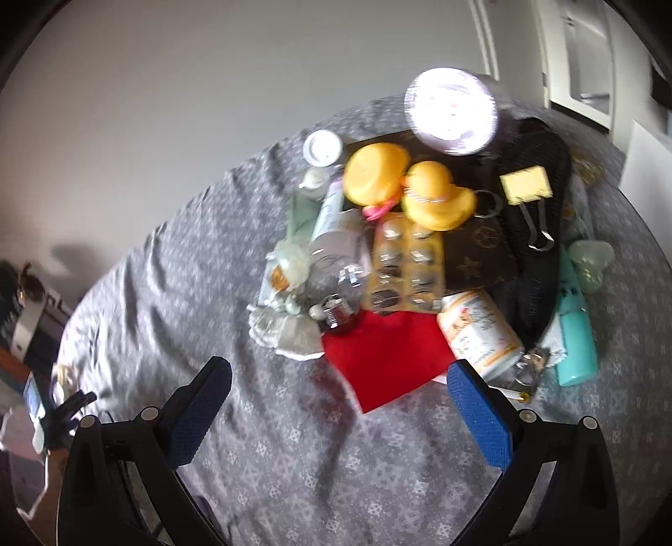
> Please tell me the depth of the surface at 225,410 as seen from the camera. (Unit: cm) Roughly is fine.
roughly 21 cm
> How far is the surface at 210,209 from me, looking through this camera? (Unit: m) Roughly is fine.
roughly 0.46 m
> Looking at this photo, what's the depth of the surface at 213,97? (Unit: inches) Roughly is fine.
roughly 31 in
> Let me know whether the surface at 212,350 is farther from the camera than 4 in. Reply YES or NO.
YES
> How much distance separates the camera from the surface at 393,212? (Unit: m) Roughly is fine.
roughly 0.19 m
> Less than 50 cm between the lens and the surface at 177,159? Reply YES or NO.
NO
